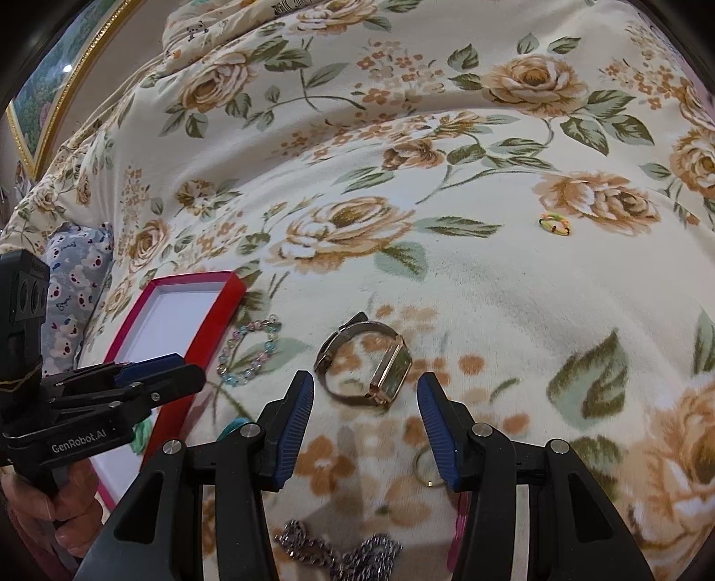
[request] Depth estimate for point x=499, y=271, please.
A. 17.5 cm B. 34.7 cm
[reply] A.
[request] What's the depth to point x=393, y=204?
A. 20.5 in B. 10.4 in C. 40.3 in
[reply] B.
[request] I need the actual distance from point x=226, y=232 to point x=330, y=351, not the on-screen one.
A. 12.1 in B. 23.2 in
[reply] A.
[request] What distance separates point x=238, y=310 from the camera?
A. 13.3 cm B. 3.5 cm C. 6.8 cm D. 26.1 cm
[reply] D.
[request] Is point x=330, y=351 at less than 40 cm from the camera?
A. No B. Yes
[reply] B.
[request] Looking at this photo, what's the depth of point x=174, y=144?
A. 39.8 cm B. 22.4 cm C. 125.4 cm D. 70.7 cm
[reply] A.
